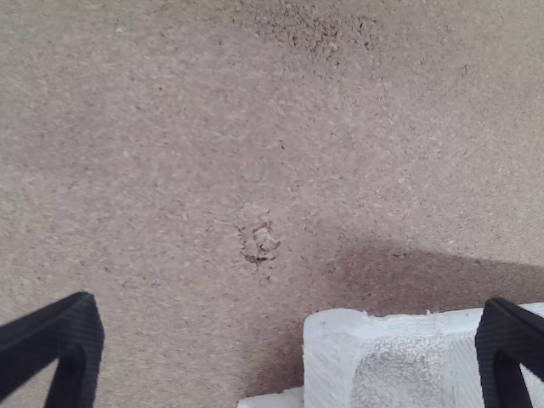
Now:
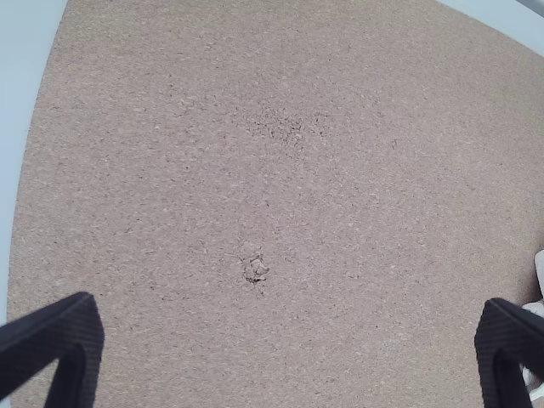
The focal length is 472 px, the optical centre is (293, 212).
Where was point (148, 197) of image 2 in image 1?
[102, 135]
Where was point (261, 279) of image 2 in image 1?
[268, 257]
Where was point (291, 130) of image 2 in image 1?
[323, 37]
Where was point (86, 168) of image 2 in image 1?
[18, 97]
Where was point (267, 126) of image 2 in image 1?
[286, 28]
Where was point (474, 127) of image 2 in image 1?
out of view
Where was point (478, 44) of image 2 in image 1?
out of view
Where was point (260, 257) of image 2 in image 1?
[268, 225]
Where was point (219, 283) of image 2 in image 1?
[205, 264]
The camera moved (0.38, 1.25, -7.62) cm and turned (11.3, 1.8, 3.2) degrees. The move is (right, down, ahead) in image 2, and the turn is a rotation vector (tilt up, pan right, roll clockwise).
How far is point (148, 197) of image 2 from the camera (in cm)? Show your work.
In image 1: (102, 135)
Lens distortion: too large to triangulate
Depth ~ 20.5 cm
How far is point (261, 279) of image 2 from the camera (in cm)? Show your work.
In image 1: (268, 257)
Lens distortion: small
Corrected for the turn = (268, 257) rotated by (-11.3, -1.8, -3.2) degrees = (257, 356)
Parallax in y = 356 - 279 = 77 px
Pixels from centre = 356 - 212 = 144 px
Depth = (focal length * move down - pixels from centre * move ahead) / parallax = (472 * 1.25 - 144 * (-7.62)) / 77 = (590 - (-1097.28)) / 77 = 1687.28 / 77 = 21.9 cm
